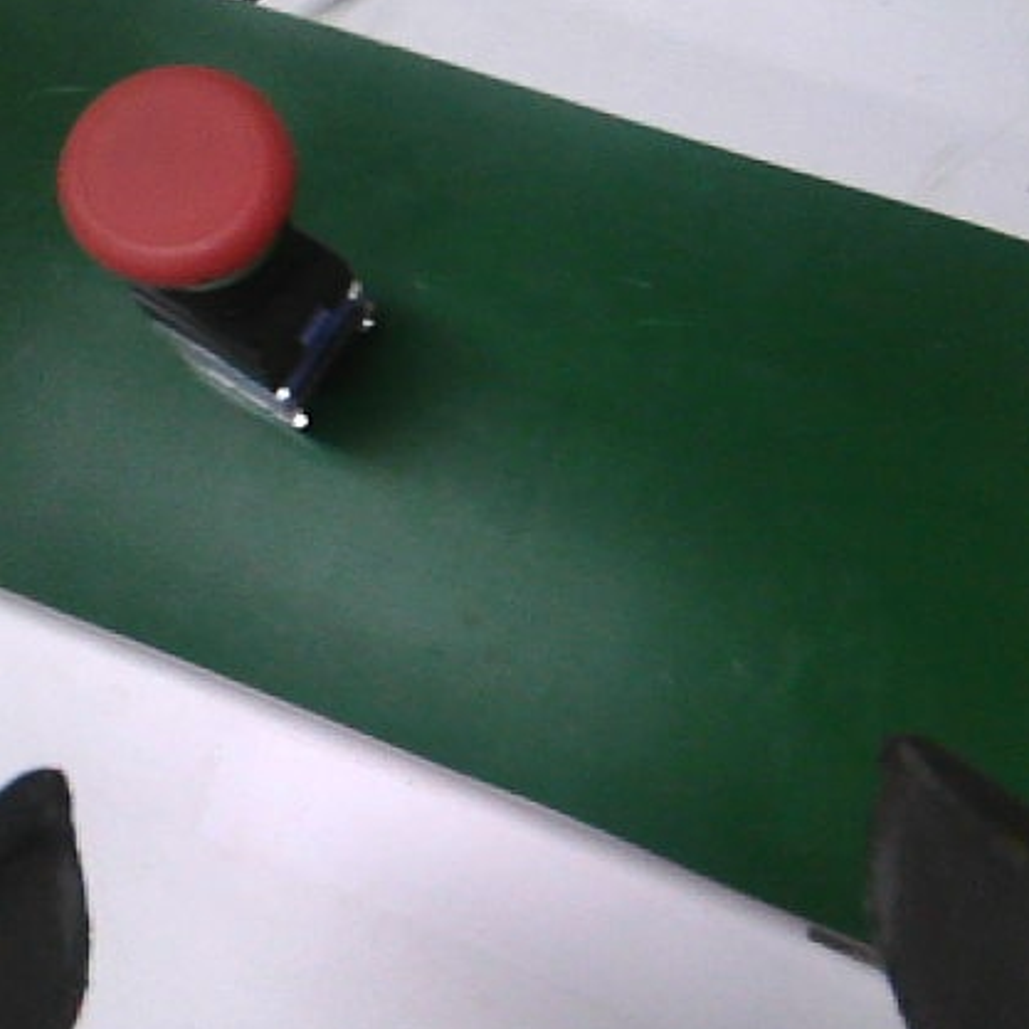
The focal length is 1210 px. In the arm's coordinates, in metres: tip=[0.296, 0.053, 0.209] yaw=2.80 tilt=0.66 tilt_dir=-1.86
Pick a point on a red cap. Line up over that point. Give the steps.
Red cap: pixel (178, 161)
Where the gripper would land: (522, 879)
Gap right in the image: about -0.047 m
Gap up in the image: about 0.106 m
Image right, in the arm's axes = (cos(yaw), sin(yaw)) = (cos(2.80), sin(2.80)) = (-0.942, 0.335)
Image up, in the arm's axes = (-sin(yaw), cos(yaw)) = (-0.335, -0.942)
Move = gap right * image right + gap up * image up = -0.047 * (-0.942, 0.335) + 0.106 * (-0.335, -0.942) = (0.009, -0.116) m
Goal = tip + move = (0.296, 0.053) + (0.009, -0.116) = (0.305, -0.063) m
Length of the move = sqrt(0.009^2 + (-0.116)^2) = 0.116 m
Lined up before moving (within 0.02 m)? 0.116 >= 0.02, so no
